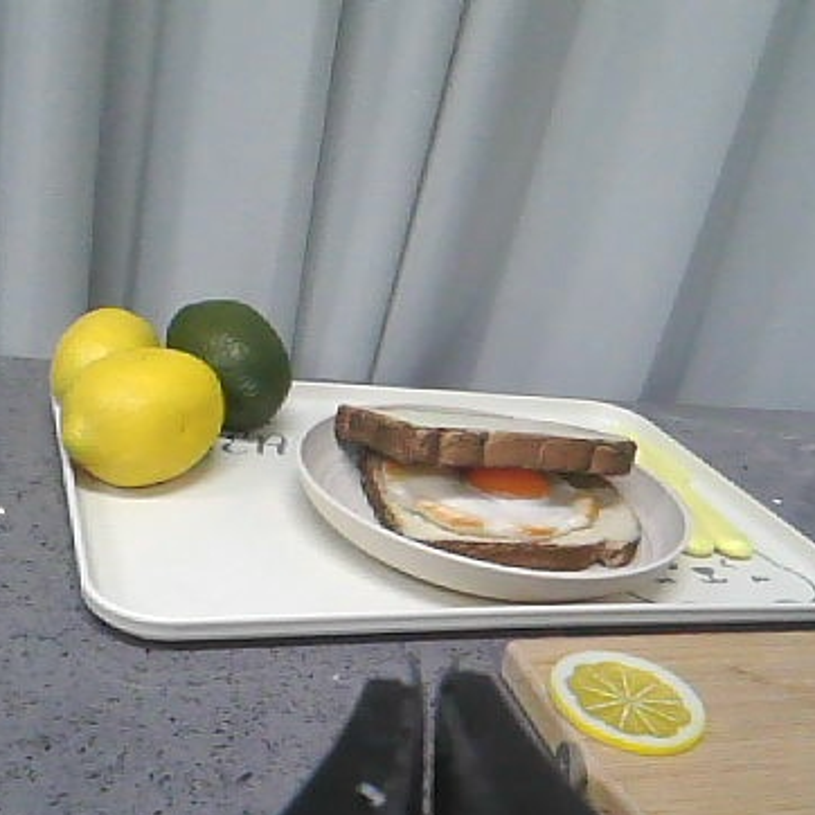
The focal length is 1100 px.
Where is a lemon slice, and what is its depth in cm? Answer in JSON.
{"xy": [620, 699], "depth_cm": 40.7}
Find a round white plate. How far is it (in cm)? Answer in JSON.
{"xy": [660, 516], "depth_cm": 56.0}
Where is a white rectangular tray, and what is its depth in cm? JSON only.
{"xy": [221, 552], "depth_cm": 48.3}
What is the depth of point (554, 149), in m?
0.77
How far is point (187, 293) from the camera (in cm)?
69.8
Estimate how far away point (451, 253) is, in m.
0.74
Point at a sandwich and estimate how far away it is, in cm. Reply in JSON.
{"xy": [480, 485], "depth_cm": 52.6}
